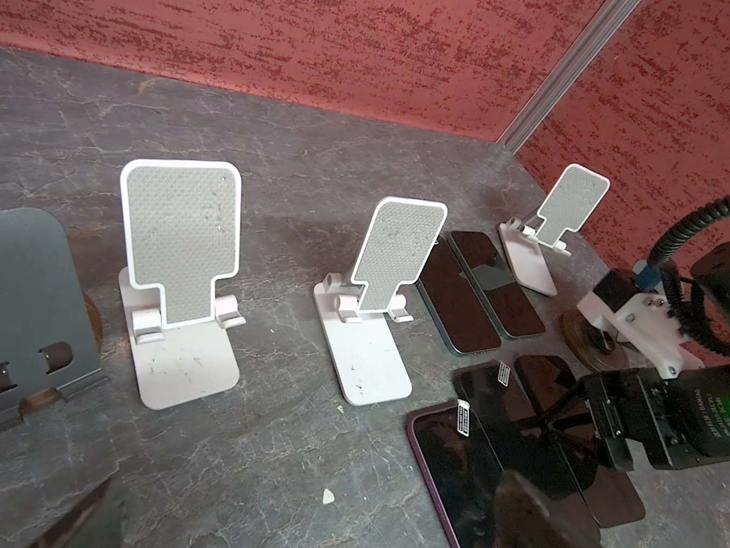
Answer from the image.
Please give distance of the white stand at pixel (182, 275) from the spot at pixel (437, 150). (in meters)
0.538
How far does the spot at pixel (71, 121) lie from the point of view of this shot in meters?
0.327
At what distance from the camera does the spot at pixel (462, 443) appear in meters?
0.315
